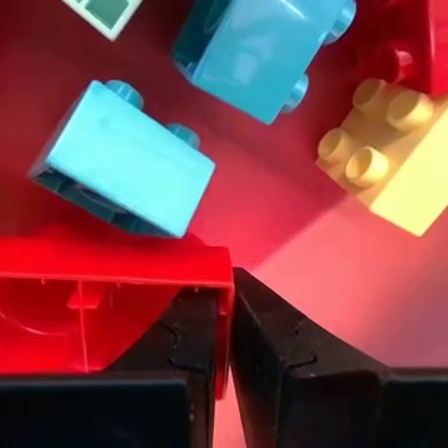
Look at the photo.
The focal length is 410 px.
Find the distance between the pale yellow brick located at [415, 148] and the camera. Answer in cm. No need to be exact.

It's about 9 cm away.

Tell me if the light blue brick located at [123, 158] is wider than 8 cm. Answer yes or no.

No.

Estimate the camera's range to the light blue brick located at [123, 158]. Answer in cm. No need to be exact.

8 cm, roughly.

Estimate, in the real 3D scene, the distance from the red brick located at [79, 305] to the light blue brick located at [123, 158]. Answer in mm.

They're about 33 mm apart.

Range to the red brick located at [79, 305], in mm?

I'd estimate 87 mm.

